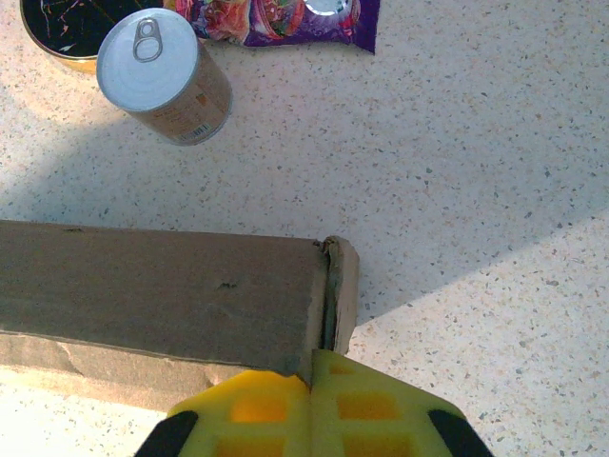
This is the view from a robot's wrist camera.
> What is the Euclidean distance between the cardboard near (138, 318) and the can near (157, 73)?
Estimated: 8.5 in.
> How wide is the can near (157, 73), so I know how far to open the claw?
Around 2.7 in, I'd say.
